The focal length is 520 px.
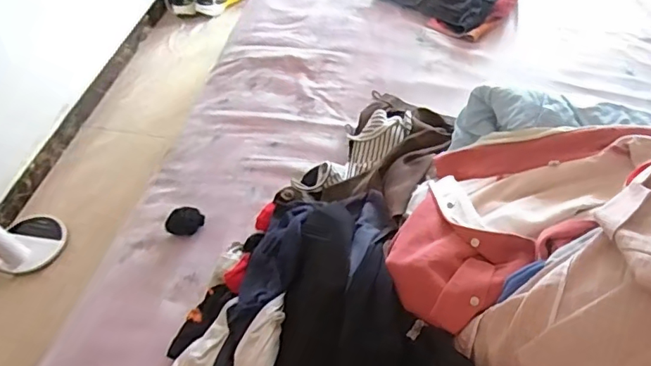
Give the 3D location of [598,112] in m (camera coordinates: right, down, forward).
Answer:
(0.530, -0.140, 0.934)

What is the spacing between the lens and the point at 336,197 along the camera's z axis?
1083mm

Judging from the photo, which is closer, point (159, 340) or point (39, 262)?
point (159, 340)

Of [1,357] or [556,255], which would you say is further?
[1,357]

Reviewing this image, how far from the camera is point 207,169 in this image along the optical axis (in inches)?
48.66

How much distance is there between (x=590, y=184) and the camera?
866 millimetres

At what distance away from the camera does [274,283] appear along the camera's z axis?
938 mm

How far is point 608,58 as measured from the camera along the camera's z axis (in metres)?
1.30

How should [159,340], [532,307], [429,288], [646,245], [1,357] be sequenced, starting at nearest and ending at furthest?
[646,245], [532,307], [429,288], [159,340], [1,357]

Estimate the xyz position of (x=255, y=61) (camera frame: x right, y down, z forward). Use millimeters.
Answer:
(-165, -310, 1438)

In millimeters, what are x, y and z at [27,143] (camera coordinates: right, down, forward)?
(-897, -113, 1861)

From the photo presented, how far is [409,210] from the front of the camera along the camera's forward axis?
0.98 m

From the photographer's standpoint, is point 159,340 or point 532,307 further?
point 159,340

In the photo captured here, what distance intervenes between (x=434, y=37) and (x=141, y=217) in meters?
0.87

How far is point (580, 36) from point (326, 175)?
0.85 meters

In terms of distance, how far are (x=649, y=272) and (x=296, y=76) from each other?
1.00m

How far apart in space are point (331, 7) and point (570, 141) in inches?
33.99

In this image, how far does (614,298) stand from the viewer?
64.0 cm

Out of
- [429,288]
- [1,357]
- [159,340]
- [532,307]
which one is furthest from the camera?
[1,357]

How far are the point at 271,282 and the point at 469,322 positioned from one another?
0.36 metres

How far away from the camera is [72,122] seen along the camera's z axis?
79.68 inches

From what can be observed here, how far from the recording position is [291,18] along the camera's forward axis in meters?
1.53

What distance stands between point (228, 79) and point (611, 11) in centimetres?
110.8
